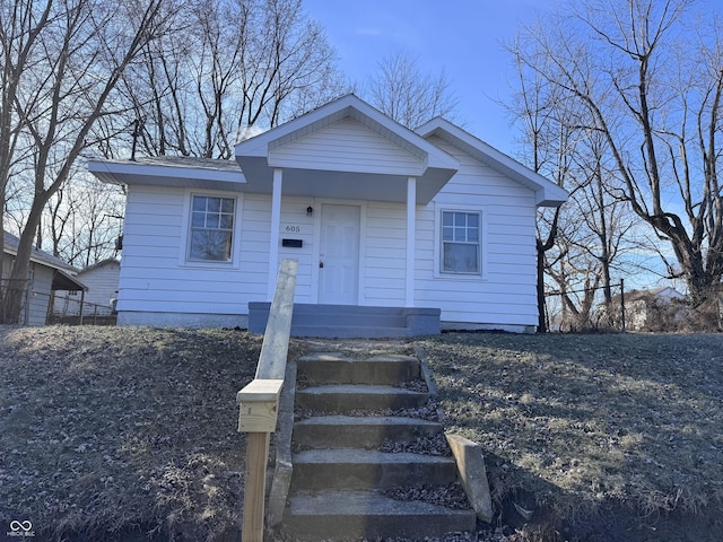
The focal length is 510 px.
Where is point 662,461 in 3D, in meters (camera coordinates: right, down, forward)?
(2.30, 1.45, 3.89)

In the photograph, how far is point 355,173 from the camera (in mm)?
8656

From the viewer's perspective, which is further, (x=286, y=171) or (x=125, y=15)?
(x=125, y=15)

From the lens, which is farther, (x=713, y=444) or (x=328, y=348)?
(x=328, y=348)

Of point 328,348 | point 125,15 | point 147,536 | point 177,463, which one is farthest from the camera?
point 125,15

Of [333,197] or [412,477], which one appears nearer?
[412,477]

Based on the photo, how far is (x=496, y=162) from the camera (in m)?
10.2

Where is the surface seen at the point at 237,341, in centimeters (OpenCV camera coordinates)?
(-154, 88, 635)

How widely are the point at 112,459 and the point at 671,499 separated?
3.97m

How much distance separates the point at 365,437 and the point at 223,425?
3.93 ft

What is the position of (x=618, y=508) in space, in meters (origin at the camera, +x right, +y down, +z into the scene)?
(1.70, 1.58, 3.38)

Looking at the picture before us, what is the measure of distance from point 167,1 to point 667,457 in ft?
53.2

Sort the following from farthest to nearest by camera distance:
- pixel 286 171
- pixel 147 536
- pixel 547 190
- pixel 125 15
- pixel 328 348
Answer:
pixel 125 15 → pixel 547 190 → pixel 286 171 → pixel 328 348 → pixel 147 536

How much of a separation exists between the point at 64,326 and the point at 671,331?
13160 millimetres

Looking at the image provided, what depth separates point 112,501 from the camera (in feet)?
10.8

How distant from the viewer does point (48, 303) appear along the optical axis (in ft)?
63.3

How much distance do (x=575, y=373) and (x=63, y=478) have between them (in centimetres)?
489

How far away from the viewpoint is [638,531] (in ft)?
10.7

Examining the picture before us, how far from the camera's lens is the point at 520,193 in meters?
10.5

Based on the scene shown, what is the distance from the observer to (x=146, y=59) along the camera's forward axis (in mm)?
18609

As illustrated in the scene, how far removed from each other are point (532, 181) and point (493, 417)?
22.7ft

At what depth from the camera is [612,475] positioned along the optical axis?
3656 mm

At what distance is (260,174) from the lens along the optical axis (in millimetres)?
8984
